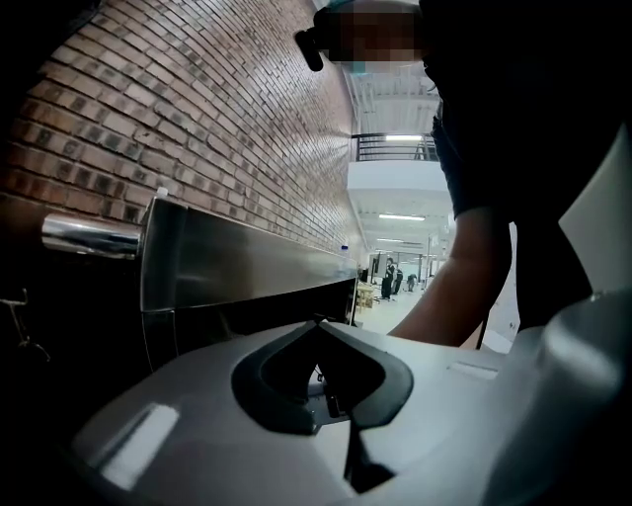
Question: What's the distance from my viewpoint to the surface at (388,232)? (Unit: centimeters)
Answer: ~467.9 cm

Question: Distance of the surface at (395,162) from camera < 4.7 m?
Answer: yep

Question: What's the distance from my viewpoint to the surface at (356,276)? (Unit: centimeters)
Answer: ~72.2 cm

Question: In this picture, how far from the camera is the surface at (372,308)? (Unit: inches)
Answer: ~153.0 in

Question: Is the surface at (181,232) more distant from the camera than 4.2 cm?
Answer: yep

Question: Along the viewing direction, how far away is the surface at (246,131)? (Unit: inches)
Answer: ~23.1 in

